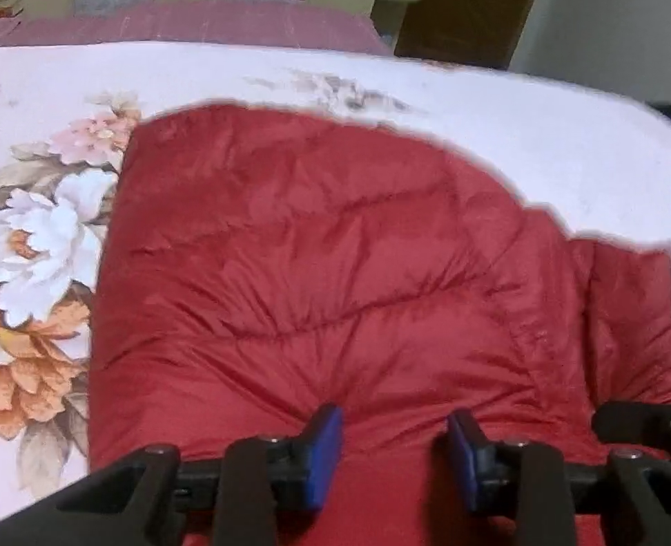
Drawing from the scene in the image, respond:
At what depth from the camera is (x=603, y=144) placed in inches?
22.87

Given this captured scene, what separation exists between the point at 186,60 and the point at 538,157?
0.40 meters

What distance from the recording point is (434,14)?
9.460 feet

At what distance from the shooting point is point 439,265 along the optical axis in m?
0.19

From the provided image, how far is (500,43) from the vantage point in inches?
121.83

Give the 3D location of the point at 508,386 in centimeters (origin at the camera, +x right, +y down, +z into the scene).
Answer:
(5.9, 3.9, 16.7)

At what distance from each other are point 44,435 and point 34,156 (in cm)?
24.9

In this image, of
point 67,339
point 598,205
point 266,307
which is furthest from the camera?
point 598,205

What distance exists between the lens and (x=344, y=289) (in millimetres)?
180

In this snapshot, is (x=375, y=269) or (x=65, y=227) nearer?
(x=375, y=269)

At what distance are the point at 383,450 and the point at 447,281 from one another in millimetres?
71

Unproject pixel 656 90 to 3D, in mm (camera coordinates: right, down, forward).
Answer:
(1599, -961, 2136)

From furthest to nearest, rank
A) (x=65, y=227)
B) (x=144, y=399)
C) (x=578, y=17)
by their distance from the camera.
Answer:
(x=578, y=17), (x=65, y=227), (x=144, y=399)

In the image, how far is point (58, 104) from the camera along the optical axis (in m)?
0.41

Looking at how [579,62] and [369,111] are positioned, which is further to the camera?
[579,62]

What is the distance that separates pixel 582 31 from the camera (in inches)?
103.01

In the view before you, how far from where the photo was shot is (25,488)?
16.6 cm

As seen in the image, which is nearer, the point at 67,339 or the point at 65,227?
the point at 67,339

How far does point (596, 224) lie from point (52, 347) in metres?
0.41

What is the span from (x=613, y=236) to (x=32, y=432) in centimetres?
42.9

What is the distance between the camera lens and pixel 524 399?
167 millimetres

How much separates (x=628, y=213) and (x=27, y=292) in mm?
489

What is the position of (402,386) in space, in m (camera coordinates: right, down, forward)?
(0.021, 0.036, 0.163)
